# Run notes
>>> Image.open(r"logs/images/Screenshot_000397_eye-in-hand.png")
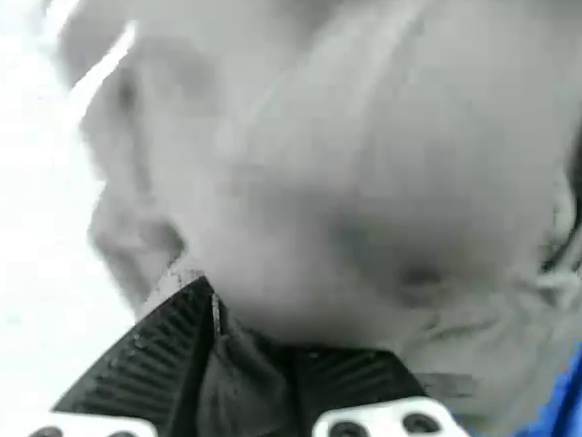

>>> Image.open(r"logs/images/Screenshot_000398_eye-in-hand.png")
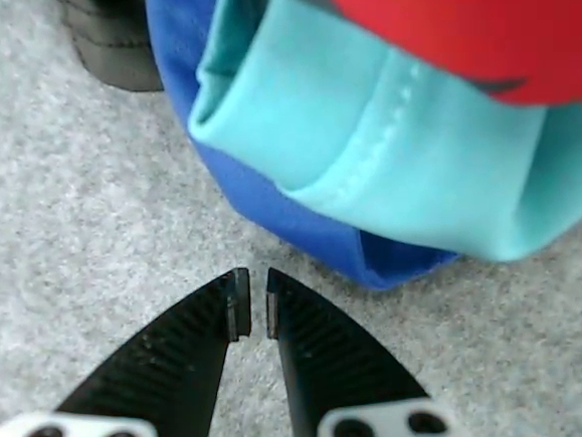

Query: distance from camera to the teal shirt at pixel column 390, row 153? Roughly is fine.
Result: approx. 6 cm
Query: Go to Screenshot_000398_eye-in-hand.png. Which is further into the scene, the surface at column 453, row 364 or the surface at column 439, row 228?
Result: the surface at column 453, row 364
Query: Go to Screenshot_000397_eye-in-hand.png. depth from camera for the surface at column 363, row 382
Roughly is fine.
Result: approx. 9 cm
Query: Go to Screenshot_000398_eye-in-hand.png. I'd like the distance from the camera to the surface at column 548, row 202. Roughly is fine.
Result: approx. 7 cm
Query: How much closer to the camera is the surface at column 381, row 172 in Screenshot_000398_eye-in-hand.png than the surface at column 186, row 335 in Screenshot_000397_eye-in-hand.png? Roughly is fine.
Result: 3 cm
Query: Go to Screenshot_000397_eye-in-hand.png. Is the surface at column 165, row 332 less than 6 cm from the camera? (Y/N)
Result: N
